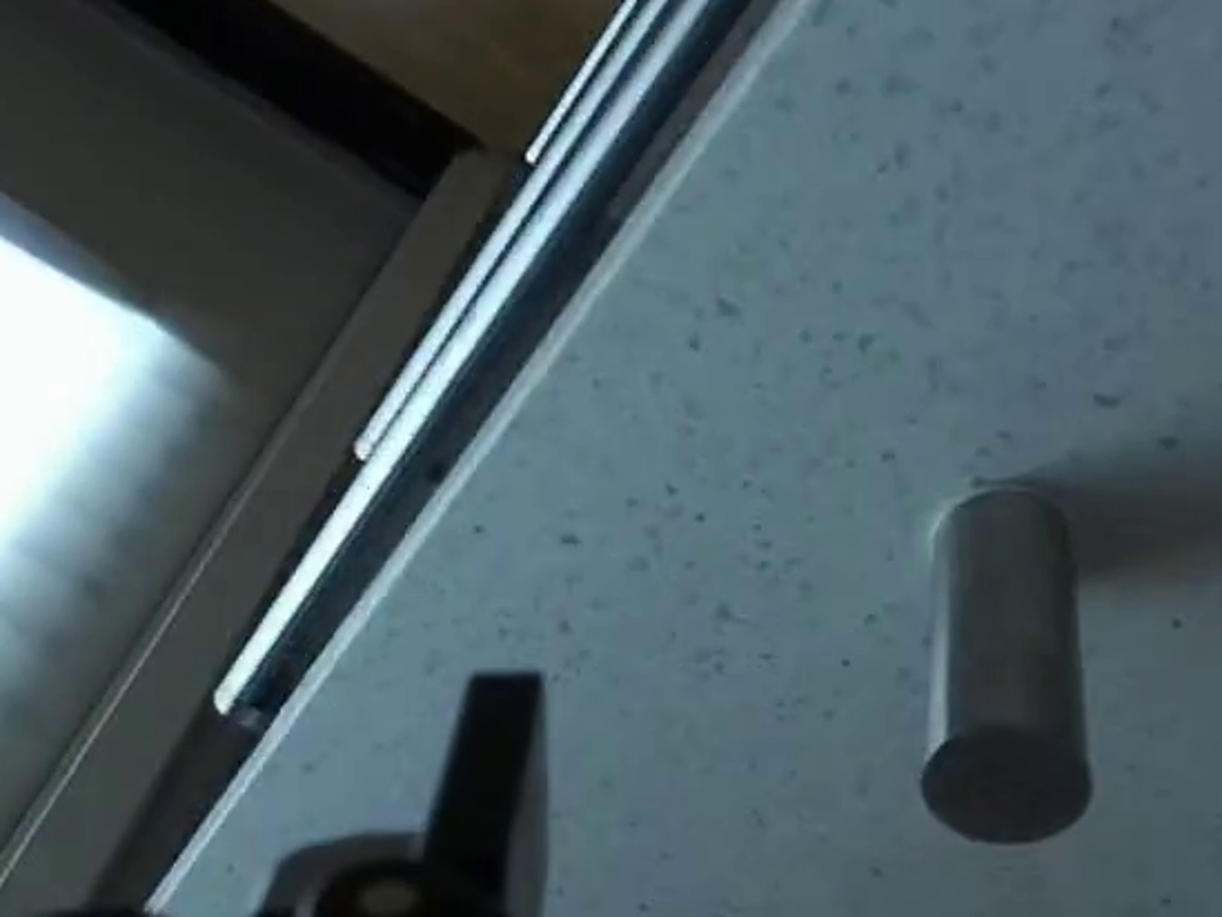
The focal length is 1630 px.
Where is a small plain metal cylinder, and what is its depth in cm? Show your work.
Location: (1004, 768)
Edges: (931, 671), (1078, 659)
Apparent size = √((1078 - 931)² + (671 - 659)²) = 147 px
True size ≈ 2.9 cm
Depth = focal length · true size / apparent size = 1630 · 2.9 / 147 = 32.2 cm
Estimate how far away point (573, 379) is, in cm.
36.8
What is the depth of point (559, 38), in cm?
130.3
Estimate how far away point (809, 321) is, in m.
0.350
